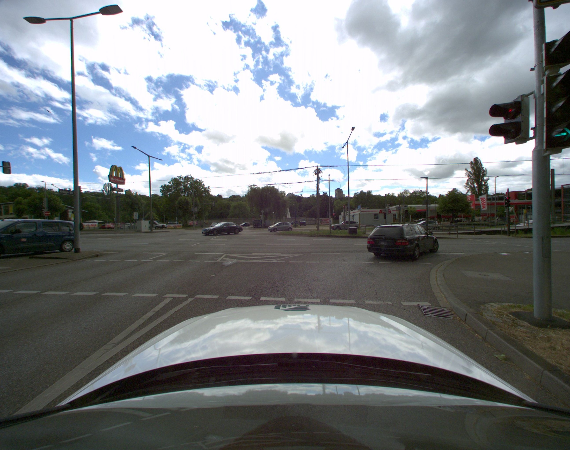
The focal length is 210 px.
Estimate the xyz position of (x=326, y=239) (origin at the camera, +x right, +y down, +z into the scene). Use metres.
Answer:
(3.14, 1.29, 18.08)

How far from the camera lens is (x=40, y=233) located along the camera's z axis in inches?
412

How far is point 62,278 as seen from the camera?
612cm

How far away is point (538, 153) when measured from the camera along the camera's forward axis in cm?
286

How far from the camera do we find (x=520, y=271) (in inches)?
250

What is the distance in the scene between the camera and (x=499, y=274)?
238 inches

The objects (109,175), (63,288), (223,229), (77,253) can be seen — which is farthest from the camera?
(109,175)

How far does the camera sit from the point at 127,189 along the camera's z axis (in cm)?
5016

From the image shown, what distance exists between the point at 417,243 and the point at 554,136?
6.91 metres

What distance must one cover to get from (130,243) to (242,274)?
575 inches

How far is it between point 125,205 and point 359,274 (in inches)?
2275

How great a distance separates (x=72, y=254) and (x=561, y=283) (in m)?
17.4

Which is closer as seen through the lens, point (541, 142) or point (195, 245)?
point (541, 142)

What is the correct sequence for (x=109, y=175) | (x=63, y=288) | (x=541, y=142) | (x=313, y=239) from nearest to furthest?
(x=541, y=142) → (x=63, y=288) → (x=313, y=239) → (x=109, y=175)

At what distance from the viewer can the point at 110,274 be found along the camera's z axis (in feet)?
22.0

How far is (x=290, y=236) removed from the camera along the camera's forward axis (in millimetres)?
21039

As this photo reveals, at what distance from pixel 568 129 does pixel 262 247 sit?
12.1m

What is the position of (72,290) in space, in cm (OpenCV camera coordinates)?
(-507, 154, 499)

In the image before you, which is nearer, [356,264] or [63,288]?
[63,288]

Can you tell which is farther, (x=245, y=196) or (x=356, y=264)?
(x=245, y=196)

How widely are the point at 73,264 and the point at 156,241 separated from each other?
952cm

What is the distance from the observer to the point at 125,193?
49.1m

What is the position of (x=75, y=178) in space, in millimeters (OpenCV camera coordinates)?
(-10203, -2158, 10194)
